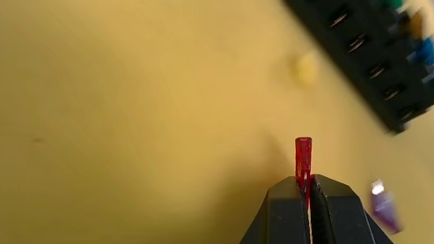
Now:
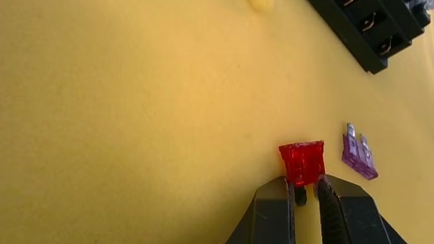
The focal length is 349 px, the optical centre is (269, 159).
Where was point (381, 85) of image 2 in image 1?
[401, 145]
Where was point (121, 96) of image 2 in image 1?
[209, 165]
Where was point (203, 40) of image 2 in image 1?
[263, 114]
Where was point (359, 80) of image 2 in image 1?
[381, 141]
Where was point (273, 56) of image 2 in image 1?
[314, 125]
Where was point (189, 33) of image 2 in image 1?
[253, 110]
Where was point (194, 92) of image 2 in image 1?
[258, 159]
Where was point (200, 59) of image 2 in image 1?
[262, 131]
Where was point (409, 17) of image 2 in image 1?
[425, 89]
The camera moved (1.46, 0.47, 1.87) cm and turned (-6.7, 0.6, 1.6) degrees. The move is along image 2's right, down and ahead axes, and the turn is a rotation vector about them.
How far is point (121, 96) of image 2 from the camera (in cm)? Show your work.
Same point in image 1: (209, 165)
Lens distortion: small
Corrected for the turn = (209, 165) rotated by (6.7, -0.6, -1.6) degrees = (205, 126)
Shift in x = 205 - 121 = 84 px
Pixels from centre = 205 - 269 = -64 px
Depth = (focal length * move right - pixels from centre * move ahead) / shift = (349 * 1.46 - (-64) * 1.87) / 84 = (509.54 - (-119.68)) / 84 = 629.22 / 84 = 7.5 cm
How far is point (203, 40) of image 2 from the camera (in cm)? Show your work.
Same point in image 1: (263, 114)
Lens distortion: small
Corrected for the turn = (263, 114) rotated by (6.7, -0.6, -1.6) degrees = (257, 72)
Shift in x = 257 - 203 = 54 px
Pixels from centre = 257 - 269 = -12 px
Depth = (focal length * move right - pixels from centre * move ahead) / shift = (349 * 1.46 - (-12) * 1.87) / 54 = (509.54 - (-22.44)) / 54 = 531.98 / 54 = 9.9 cm
